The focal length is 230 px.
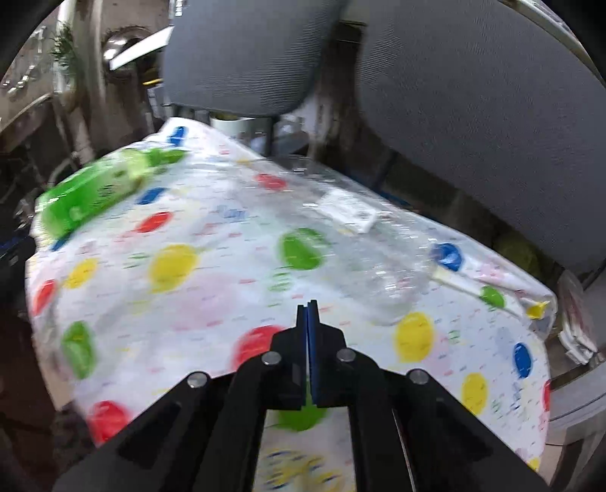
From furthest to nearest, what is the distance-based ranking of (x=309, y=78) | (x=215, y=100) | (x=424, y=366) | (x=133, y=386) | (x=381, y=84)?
(x=215, y=100)
(x=309, y=78)
(x=381, y=84)
(x=424, y=366)
(x=133, y=386)

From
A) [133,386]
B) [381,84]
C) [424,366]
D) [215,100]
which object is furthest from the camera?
[215,100]

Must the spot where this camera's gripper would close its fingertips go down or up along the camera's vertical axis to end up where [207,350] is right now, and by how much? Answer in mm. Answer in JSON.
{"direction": "down", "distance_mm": 27}

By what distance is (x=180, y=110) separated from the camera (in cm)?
38.0

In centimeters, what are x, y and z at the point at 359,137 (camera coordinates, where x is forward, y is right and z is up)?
(72.4, 19.8, 41.1)

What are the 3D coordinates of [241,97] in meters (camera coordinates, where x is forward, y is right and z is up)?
(0.258, -0.084, 0.215)

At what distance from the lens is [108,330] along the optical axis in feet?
0.416

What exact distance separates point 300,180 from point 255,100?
125 mm

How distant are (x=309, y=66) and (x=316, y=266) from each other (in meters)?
0.216

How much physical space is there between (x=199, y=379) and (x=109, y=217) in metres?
0.279

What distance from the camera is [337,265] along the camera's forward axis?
8.02 inches

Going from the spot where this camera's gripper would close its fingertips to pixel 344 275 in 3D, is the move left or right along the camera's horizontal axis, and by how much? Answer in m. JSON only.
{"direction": "right", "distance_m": 0.035}

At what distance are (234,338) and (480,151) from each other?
0.273 meters

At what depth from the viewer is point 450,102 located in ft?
0.505

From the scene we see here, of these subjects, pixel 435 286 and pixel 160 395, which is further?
pixel 435 286

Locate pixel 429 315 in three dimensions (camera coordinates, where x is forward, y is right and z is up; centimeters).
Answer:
(18.4, 11.4, -5.4)

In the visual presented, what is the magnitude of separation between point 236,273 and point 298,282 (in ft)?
0.166

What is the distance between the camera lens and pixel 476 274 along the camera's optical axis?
22.2 cm

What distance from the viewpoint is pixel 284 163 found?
0.310 m

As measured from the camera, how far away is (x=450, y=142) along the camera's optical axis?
7.01 inches

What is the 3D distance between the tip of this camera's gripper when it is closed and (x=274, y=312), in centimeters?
4.2

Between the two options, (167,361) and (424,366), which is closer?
(167,361)

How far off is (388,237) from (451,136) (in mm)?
130

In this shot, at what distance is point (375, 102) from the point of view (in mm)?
199

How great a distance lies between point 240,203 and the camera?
247mm

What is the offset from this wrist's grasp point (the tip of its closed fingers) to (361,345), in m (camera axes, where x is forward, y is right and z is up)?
(0.030, 0.042, -0.030)
